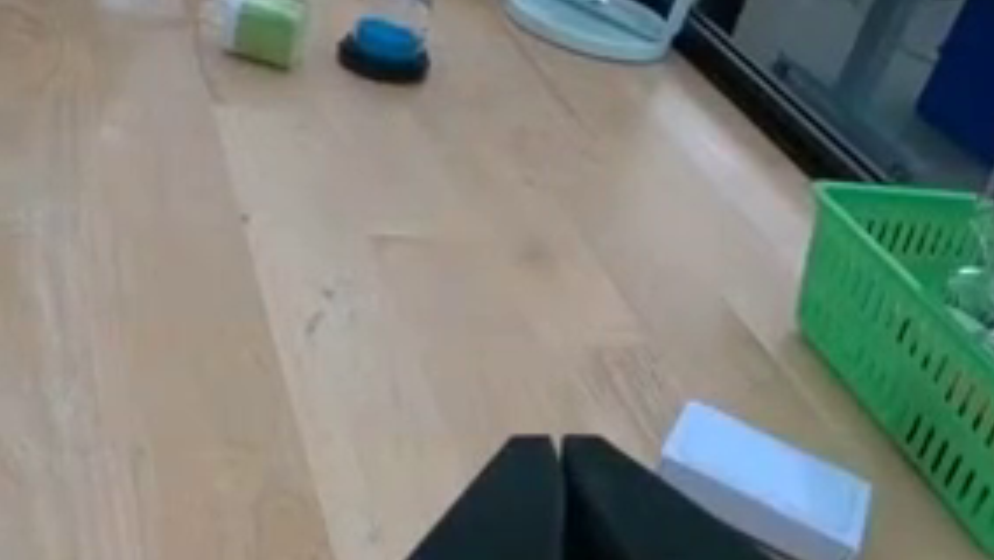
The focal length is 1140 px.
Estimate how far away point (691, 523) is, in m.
0.084
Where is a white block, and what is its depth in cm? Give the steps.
Position in the image: (768, 484)
Opposite edges: (663, 439), (863, 539)
Apparent size = √((863 - 663)² + (539 - 439)²) = 224 px
Real size ≈ 6.3 cm
Depth = focal length · real size / apparent size = 1140 · 6.3 / 224 = 32.1 cm
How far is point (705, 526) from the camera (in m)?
0.083
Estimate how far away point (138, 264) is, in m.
0.377
